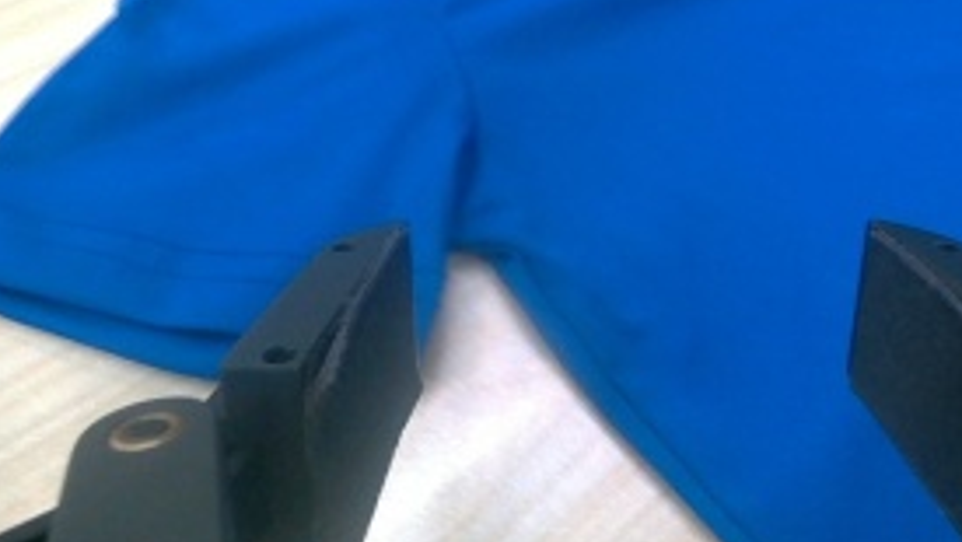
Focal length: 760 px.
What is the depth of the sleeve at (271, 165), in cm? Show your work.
Physical span: about 11.5 cm
Endpoints: (103, 346), (417, 9)
Span in the image = sqrt((417 - 103)^2 + (346 - 9)^2) = 461 px
Depth = focal length * physical span / span in the image = 760 * 11.5 / 461 = 19.0 cm
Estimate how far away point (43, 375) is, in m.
0.154
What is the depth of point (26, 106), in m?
0.187
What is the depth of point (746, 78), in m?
0.207
